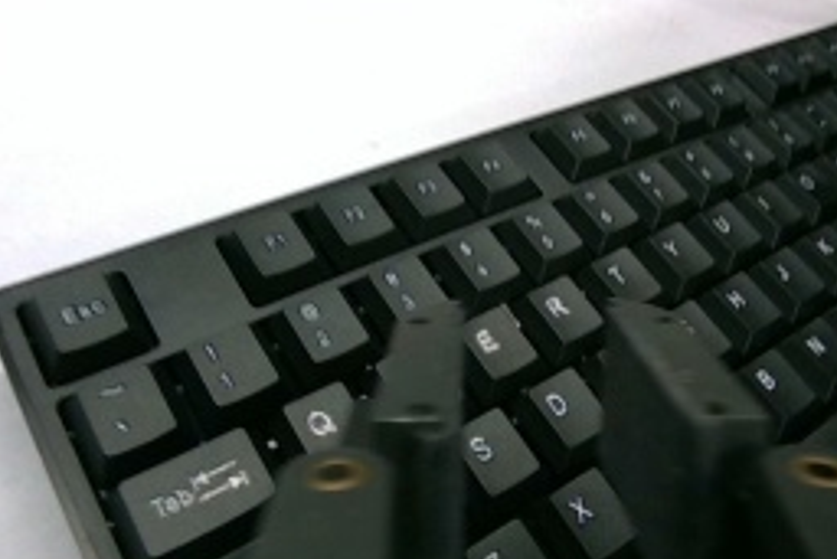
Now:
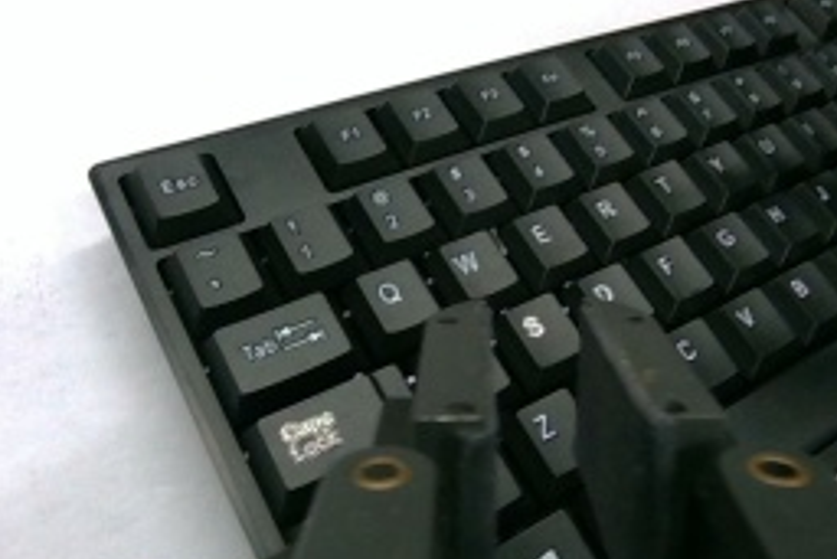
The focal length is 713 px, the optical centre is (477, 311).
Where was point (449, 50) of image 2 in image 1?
[388, 134]
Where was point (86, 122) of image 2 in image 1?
out of view
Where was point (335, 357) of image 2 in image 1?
[258, 504]
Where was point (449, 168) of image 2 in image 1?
[384, 272]
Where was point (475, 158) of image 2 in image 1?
[412, 259]
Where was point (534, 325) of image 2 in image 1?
[482, 446]
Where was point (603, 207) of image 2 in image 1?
[553, 305]
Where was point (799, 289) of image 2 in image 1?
[765, 381]
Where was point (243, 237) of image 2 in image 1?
[155, 367]
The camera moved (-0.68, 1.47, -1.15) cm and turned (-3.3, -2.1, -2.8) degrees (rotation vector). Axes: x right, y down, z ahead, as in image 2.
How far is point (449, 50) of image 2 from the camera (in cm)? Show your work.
In image 1: (388, 134)
Lens distortion: small
With the camera's turn undone = (388, 134) rotated by (3.3, 2.1, 2.8) degrees = (423, 87)
Parallax in y = 87 - 50 = 37 px
Pixels from centre = 87 - 311 = -224 px
Depth = (focal length * move down - pixels from centre * move ahead) / parallax = (713 * 1.47 - (-224) * (-1.15)) / 37 = (1048.11 - 257.6) / 37 = 790.51 / 37 = 21.4 cm
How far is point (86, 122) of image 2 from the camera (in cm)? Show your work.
In image 1: out of view, so can't triangulate
Estimated depth ~ 17.1 cm
